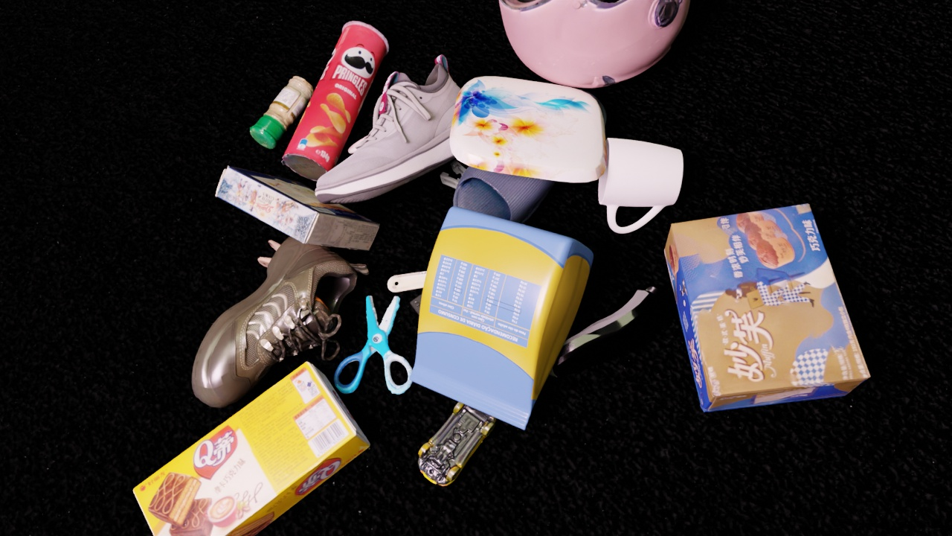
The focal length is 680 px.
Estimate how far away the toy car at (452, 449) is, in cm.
74.9
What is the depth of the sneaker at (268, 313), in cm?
79.6
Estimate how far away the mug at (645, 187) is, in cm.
83.6
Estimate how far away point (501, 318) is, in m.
0.70
